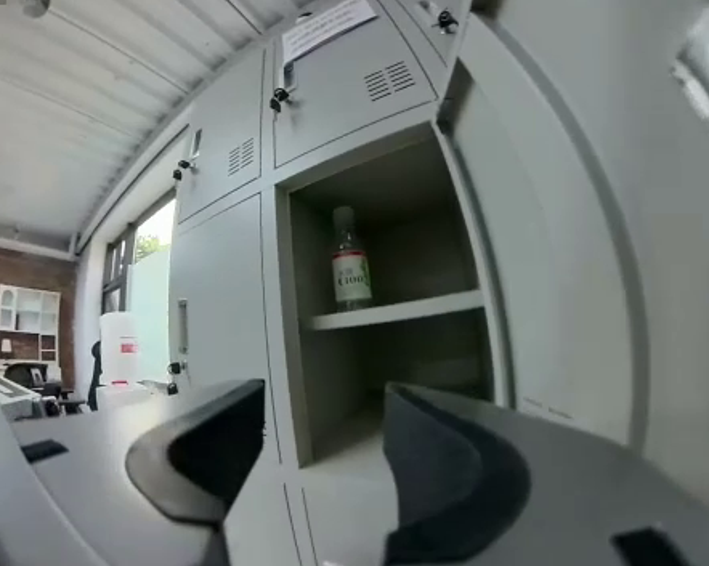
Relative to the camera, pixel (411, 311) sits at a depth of 11.9in.
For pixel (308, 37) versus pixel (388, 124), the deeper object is pixel (308, 37).
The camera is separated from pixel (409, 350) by 25.2in.
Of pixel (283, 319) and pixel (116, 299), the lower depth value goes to pixel (283, 319).
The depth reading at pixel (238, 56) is 42.0in.
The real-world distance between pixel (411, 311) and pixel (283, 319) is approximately 6.6in.
